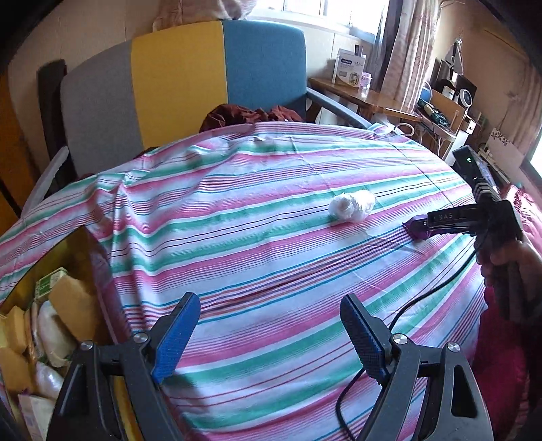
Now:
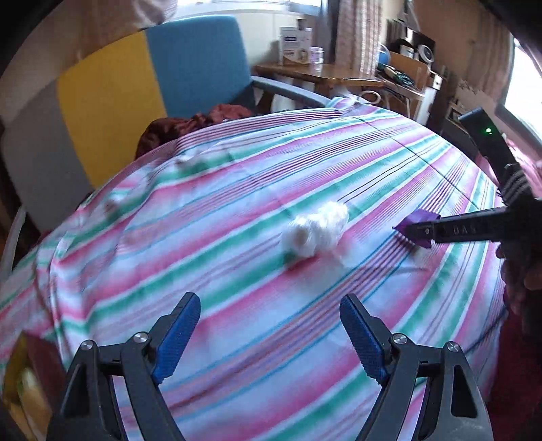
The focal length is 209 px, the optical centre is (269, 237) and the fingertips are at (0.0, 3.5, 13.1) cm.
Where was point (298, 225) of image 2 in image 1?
[343, 197]
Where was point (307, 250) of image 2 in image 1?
[347, 214]
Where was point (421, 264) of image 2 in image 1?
[420, 250]
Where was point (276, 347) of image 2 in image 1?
[318, 270]
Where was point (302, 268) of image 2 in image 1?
[340, 228]
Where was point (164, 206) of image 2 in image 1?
[242, 167]
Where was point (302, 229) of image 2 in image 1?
[345, 200]
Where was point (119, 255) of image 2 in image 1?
[199, 191]
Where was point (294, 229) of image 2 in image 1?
[340, 199]
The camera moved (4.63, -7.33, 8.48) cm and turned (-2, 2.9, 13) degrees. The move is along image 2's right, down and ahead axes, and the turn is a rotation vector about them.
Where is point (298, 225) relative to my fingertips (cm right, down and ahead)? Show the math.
Same point in image 1: (343, 197)
Lens distortion: too large to triangulate
Estimated depth ≈ 18.7 cm
Right of the camera = (x − centre x) × depth / focal length = (298 − 269) × 18.7 / 209 = 2.6 cm
Down from the camera = (y − centre y) × depth / focal length = (225 − 237) × 18.7 / 209 = -1.1 cm
From the fingertips = (right, down, depth) − fingertips = (2.6, -1.1, 18.7) − (0.0, 3.5, 13.1) = (2.6, -4.6, 5.6) cm
Is that point where the fingertips would close? no
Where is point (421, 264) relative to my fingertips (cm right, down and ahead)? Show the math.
Same point in image 1: (420, 250)
Lens distortion: too large to triangulate
Estimated depth ≈ 19.3 cm
Right of the camera ≈ 17.6 cm
Down from the camera ≈ 3.1 cm
From the fingertips = (right, down, depth) − fingertips = (17.6, 3.1, 19.3) − (0.0, 3.5, 13.1) = (17.6, -0.4, 6.2) cm
Is that point where the fingertips would close? no
